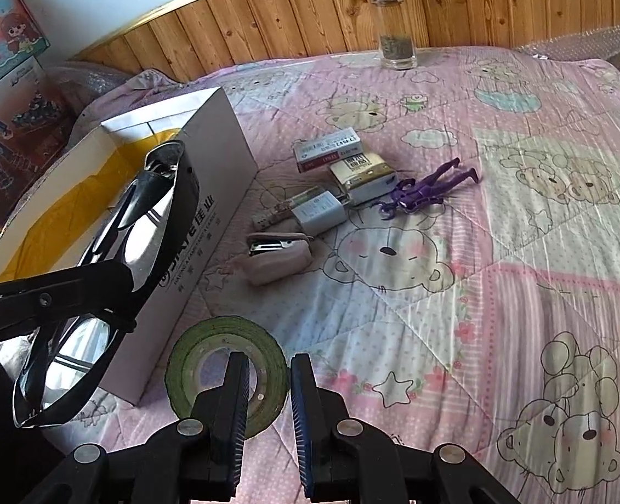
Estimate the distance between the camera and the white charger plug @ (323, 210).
The camera is 0.310m from the white charger plug @ (323, 210).
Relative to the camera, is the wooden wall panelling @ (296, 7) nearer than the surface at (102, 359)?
Nope.
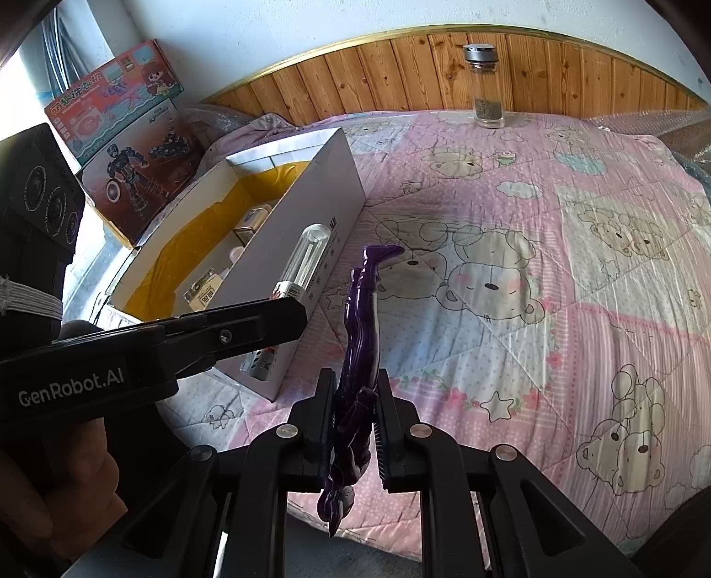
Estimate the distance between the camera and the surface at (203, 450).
The camera is 0.062m from the surface at (203, 450).
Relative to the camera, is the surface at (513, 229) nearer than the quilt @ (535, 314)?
Nope.
